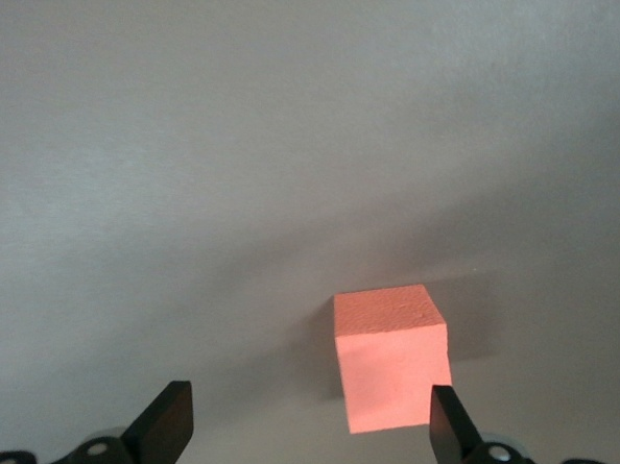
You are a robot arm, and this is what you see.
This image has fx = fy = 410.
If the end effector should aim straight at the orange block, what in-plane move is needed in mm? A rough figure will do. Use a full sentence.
The end effector points straight at the orange block after shifting 38 millimetres right and 19 millimetres up.

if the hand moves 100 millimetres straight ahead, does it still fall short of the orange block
No

